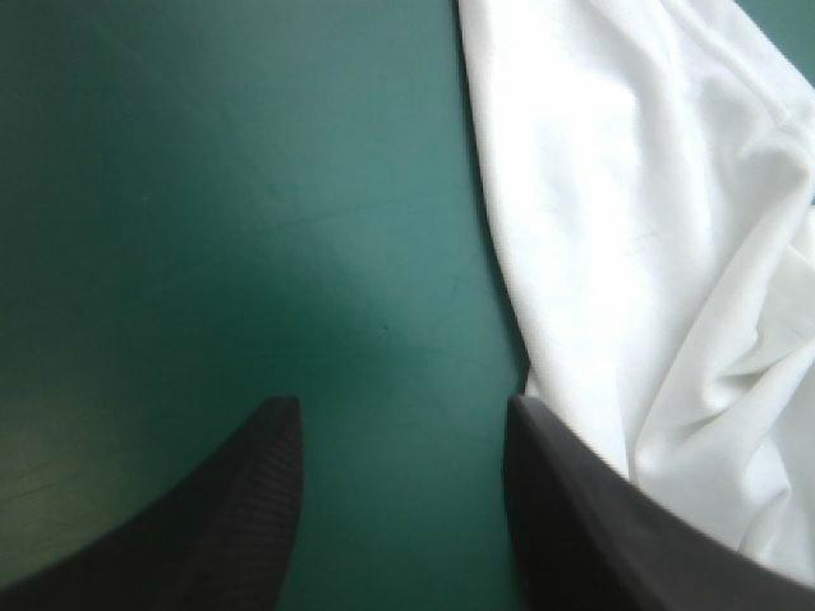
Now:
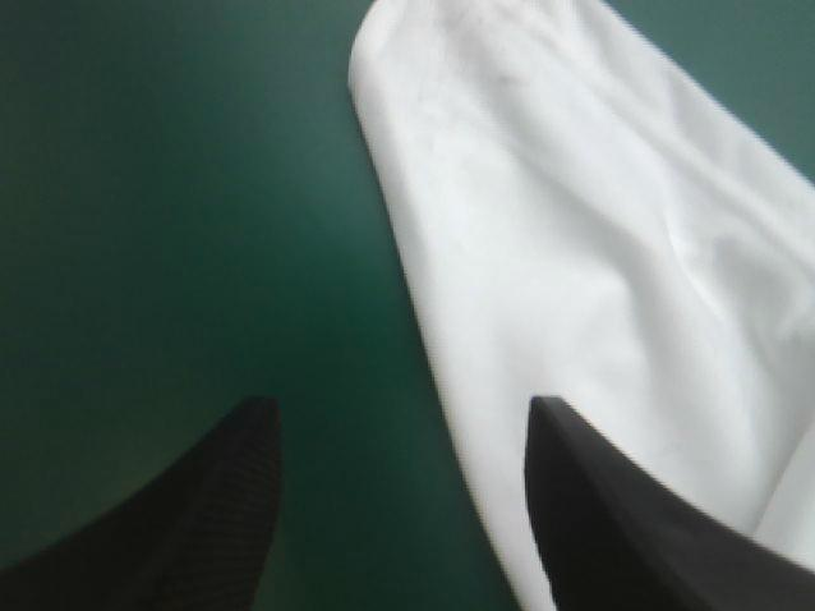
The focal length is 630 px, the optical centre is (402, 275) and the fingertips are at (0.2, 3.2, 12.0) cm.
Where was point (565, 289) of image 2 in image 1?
[588, 98]
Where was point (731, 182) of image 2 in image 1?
[720, 37]
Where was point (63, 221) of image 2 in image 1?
out of view
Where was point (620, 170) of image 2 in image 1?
[642, 11]
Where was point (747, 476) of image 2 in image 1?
[705, 260]
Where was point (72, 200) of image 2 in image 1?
out of view
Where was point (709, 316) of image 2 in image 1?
[693, 135]
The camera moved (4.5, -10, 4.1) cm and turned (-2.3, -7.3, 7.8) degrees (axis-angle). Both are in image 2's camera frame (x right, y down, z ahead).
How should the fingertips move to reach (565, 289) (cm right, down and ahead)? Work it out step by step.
Match in image 1: (588, 98)
Lens distortion: small
Corrected for the turn = (588, 98) rotated by (2.3, 7.3, -7.8) degrees = (652, 31)
Shift in y = 31 - 289 = -258 px
Pixels from centre = 31 - 275 = -244 px
Depth = (focal length * move down - pixels from centre * move ahead) / shift = (630 * (-10) - (-244) * 4.1) / (-258) = (-6300 - (-1000.4)) / (-258) = -5299.6 / (-258) = 20.5 cm
Right of the camera = (x - centre x) * depth / focal length = (565 - 402) * 20.5 / 630 = 5.3 cm
Down from the camera = (y - centre y) * depth / focal length = (289 - 275) * 20.5 / 630 = 0.5 cm
From the fingertips = (right, down, depth) - fingertips = (5.3, 0.5, 20.5) - (0.2, 3.2, 12.0) = (5.1, -2.7, 8.5) cm
If I closed now, would that point be between the fingertips? no
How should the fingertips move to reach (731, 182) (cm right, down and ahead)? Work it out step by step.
Match in image 1: (720, 37)
Lens distortion: small
Corrected for the turn = (720, 37) rotated by (2.3, 7.3, -7.8) degrees = (793, -62)
Shift in y = -62 - 182 = -244 px
Pixels from centre = -62 - 275 = -337 px
Depth = (focal length * move down - pixels from centre * move ahead) / shift = (630 * (-10) - (-337) * 4.1) / (-244) = (-6300 - (-1381.7)) / (-244) = -4918.3 / (-244) = 20.2 cm
Right of the camera = (x - centre x) * depth / focal length = (731 - 402) * 20.2 / 630 = 10.5 cm
Down from the camera = (y - centre y) * depth / focal length = (182 - 275) * 20.2 / 630 = -3.0 cm
From the fingertips = (right, down, depth) - fingertips = (10.5, -3.0, 20.2) - (0.2, 3.2, 12.0) = (10.3, -6.2, 8.2) cm
If I closed now, would that point be between the fingertips? no
